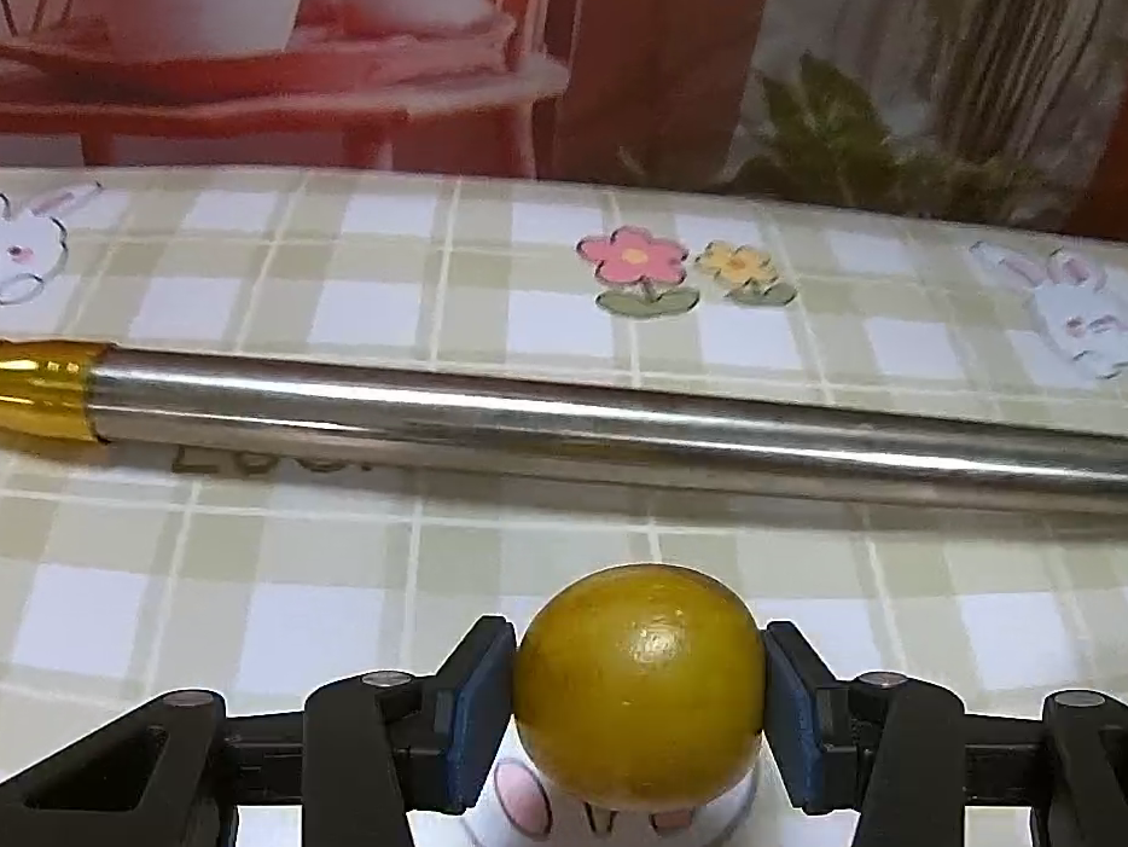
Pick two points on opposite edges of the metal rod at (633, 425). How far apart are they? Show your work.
Physical span ≈ 2.5 cm
Opposite edges: (629, 484), (637, 390)
Span in the image = √((637 - 629)² + (484 - 390)²) = 94 px
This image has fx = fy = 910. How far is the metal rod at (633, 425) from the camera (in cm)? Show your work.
Distance = focal length × physical span / span in the image = 910 × 2.5 / 94 = 24.2 cm
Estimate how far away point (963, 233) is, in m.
0.391
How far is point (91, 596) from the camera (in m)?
0.200
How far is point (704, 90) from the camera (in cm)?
53.7
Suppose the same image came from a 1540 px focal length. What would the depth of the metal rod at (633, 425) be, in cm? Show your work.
Distance = focal length × physical span / span in the image = 1540 × 2.5 / 94 = 41.0 cm
